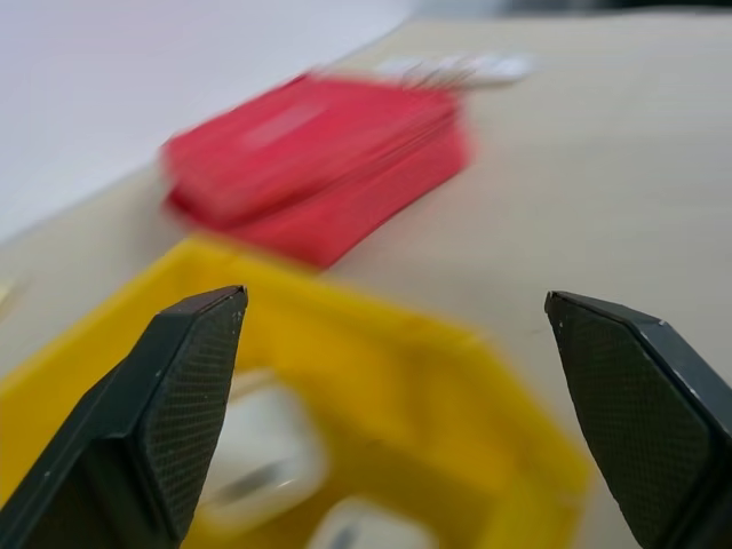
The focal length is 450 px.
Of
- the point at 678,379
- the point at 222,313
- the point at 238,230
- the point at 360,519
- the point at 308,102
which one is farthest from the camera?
the point at 308,102

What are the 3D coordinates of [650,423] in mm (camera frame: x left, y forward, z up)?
(-43, 66, -22)

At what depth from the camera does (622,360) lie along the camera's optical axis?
7.2cm

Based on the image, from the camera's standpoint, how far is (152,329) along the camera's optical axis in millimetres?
71

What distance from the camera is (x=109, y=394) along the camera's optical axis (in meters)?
0.06

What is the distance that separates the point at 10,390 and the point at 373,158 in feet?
0.77

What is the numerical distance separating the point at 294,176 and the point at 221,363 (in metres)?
0.24

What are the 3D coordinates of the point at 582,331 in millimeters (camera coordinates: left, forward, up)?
(-43, 86, -11)

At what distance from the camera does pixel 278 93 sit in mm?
461

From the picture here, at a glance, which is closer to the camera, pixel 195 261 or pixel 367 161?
pixel 195 261

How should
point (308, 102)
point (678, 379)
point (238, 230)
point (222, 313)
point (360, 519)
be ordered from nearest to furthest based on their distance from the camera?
1. point (678, 379)
2. point (222, 313)
3. point (360, 519)
4. point (238, 230)
5. point (308, 102)

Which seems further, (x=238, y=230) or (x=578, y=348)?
(x=238, y=230)

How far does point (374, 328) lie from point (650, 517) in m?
0.10

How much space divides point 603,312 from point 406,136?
26.2 centimetres

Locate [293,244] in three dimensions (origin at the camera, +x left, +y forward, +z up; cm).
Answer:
(4.5, 28.7, 2.0)

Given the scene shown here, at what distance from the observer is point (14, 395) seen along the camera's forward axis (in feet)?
0.53

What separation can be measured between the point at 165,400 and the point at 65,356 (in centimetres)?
14.2

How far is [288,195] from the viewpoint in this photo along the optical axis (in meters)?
0.29

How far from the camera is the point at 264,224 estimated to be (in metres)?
0.29

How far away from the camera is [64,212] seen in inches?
17.90

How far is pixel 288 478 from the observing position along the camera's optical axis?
0.17m
